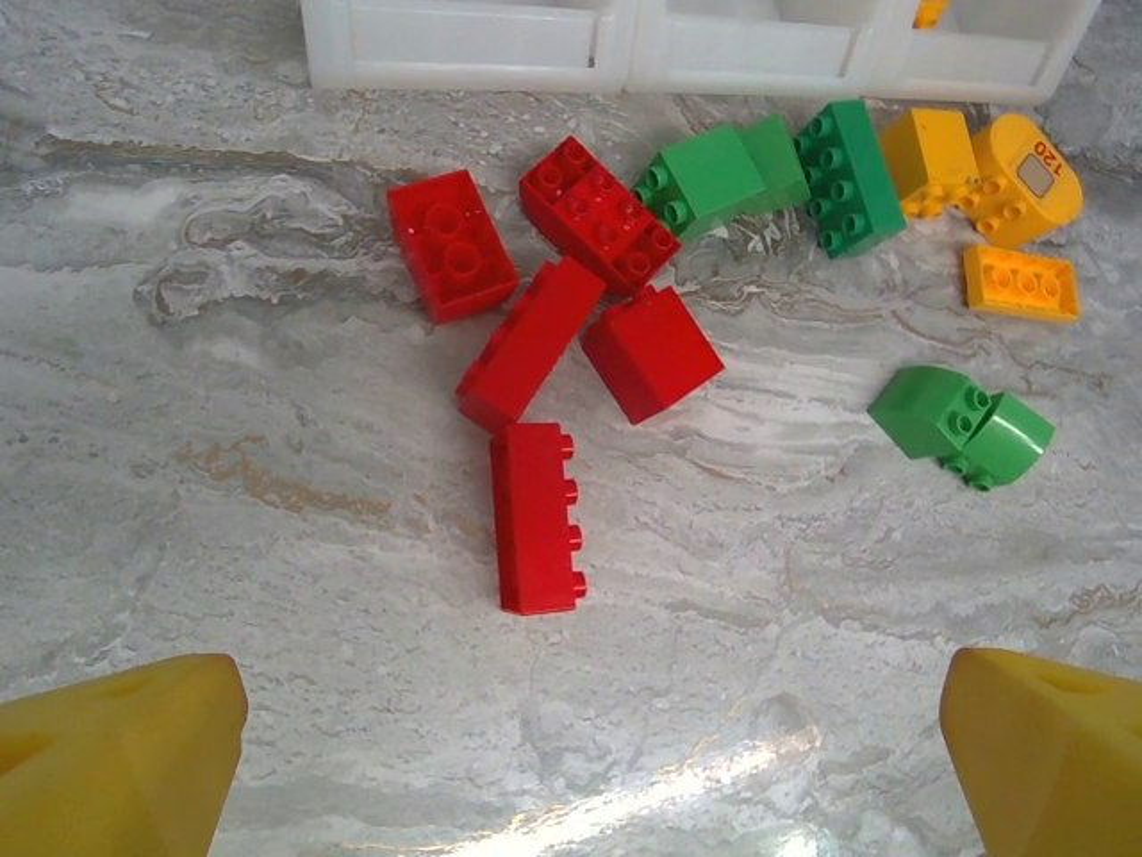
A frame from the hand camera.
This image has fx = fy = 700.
Prompt: For a two-finger grasp, how wide is the red block at (461,268)? Reply in plain English.
Response: I'd say 3.4cm.

Prompt: For the log: distance between the red block at (461,268) and the green brick at (853,206)? Reply in plain English.
Response: roughly 17.8cm

Prompt: Longest side of the red block at (461,268) — how long? Reply in plain English.
Response: I'd guess 5.1cm.

Prompt: How long is the green brick at (853,206) physically? Reply in plain English.
Response: My estimate is 6.5cm.

